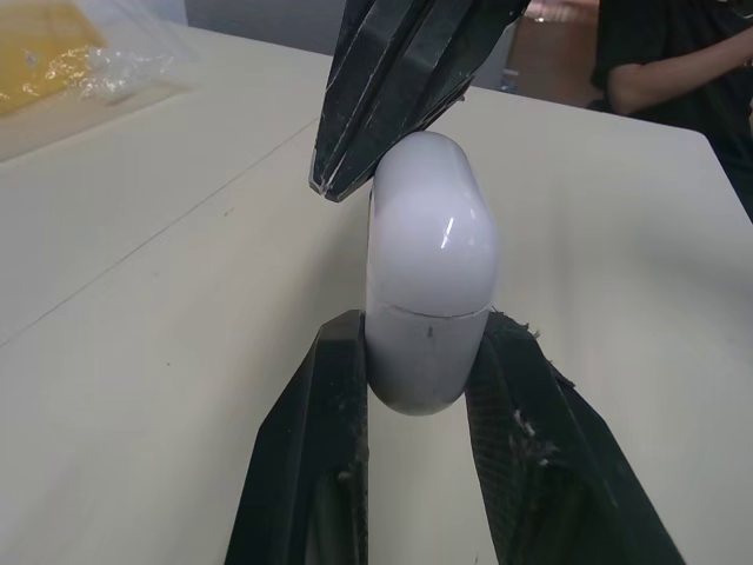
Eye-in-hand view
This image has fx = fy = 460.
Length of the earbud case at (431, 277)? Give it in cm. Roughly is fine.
5
